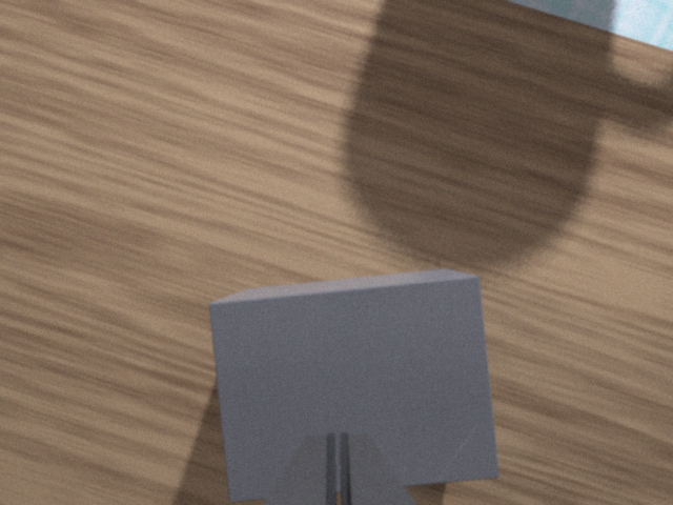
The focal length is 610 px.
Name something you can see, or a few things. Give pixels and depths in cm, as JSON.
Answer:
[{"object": "block", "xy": [355, 376], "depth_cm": 17.5}]

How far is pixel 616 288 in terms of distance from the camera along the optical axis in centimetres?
23.6

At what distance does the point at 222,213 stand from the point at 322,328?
0.086 metres

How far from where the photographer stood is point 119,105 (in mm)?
241

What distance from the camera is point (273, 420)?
175 mm

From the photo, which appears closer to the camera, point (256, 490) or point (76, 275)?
point (256, 490)

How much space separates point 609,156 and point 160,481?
8.59 inches

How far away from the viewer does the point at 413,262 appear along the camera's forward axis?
9.38 inches

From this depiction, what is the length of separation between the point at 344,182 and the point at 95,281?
0.350 feet

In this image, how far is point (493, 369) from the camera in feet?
0.780

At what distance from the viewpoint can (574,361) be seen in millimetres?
237

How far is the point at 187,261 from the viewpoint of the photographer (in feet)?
0.790

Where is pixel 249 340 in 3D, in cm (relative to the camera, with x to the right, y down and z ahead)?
(-2.5, 2.5, 17.5)

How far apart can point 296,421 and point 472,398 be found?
5.1 centimetres

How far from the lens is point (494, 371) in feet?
0.780

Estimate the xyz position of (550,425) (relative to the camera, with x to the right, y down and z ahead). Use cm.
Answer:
(8.4, 6.8, 23.7)

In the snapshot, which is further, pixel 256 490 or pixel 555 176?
pixel 555 176

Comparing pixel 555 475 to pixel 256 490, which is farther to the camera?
pixel 555 475
